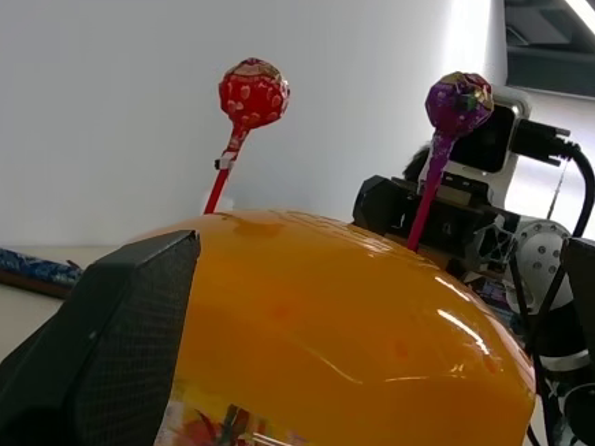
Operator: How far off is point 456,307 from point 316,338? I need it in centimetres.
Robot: 4.9 cm
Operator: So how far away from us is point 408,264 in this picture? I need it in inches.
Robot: 6.6 in
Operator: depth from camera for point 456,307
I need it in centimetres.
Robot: 15.3 cm
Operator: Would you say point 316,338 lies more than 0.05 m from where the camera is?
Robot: Yes
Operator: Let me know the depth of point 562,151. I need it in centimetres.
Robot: 28.3 cm
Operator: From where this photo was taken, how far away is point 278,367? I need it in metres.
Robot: 0.126 m
